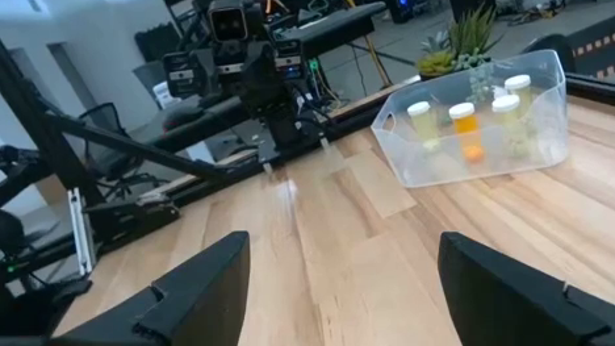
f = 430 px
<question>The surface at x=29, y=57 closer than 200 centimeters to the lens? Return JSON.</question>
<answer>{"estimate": false}</answer>
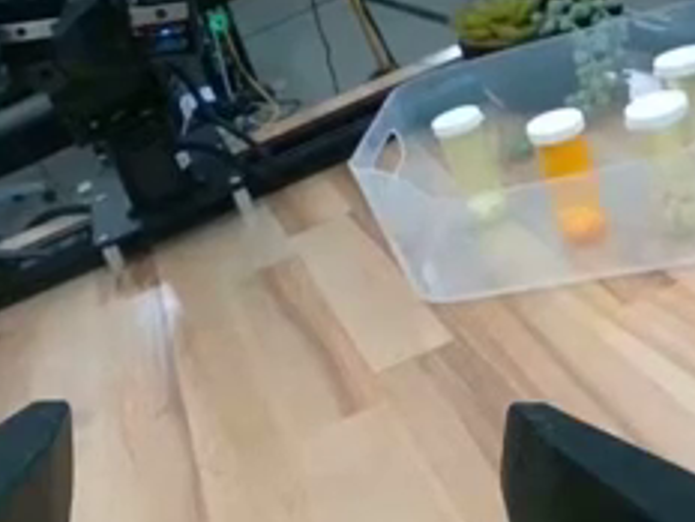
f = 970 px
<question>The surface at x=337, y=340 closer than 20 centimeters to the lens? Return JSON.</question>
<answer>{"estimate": false}</answer>
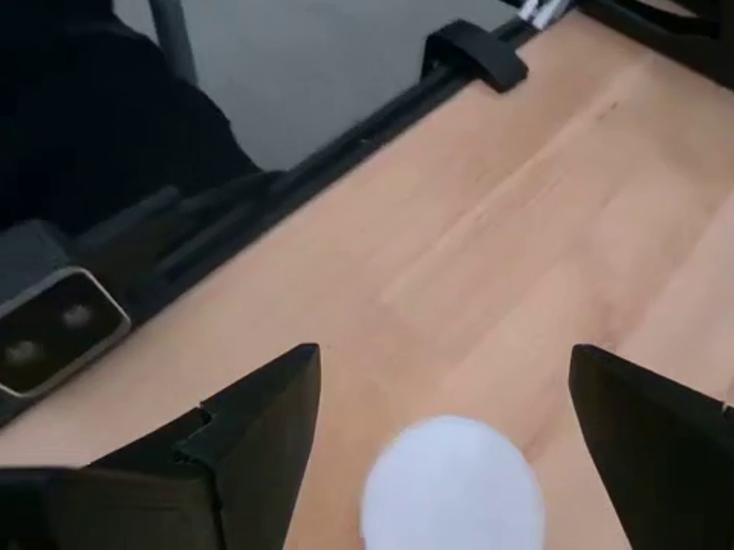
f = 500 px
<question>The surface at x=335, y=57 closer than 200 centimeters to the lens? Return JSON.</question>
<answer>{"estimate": true}</answer>
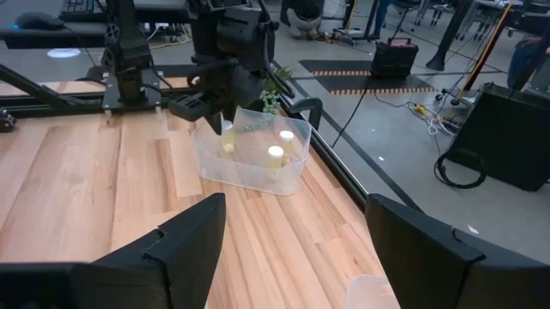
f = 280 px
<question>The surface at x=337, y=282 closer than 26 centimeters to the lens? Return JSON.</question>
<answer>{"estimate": false}</answer>
